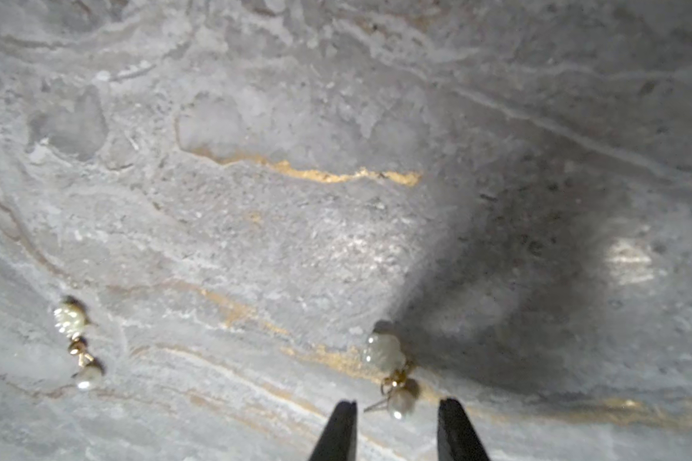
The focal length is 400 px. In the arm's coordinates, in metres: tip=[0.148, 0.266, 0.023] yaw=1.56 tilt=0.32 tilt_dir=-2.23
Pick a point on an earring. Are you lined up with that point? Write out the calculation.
Earring: pixel (385, 348)
Where the gripper would land: (421, 372)
Error right in the picture ≈ -0.010 m
Error up in the picture ≈ 0.006 m
Picture right, in the arm's axes = (cos(yaw), sin(yaw)) = (cos(1.56), sin(1.56)) = (0.011, 1.000)
Picture up, in the arm's axes = (-sin(yaw), cos(yaw)) = (-1.000, 0.011)
Move = error right · picture right + error up · picture up = -0.010 · (0.011, 1.000) + 0.006 · (-1.000, 0.011) = (-0.006, -0.010) m
New position = tip + move = (0.148, 0.266) + (-0.006, -0.010) = (0.142, 0.256) m
Distance to move = √((-0.006)² + (-0.010)²) = 0.012 m
Lined up (within 0.02 m)? 0.012 < 0.02, so yes
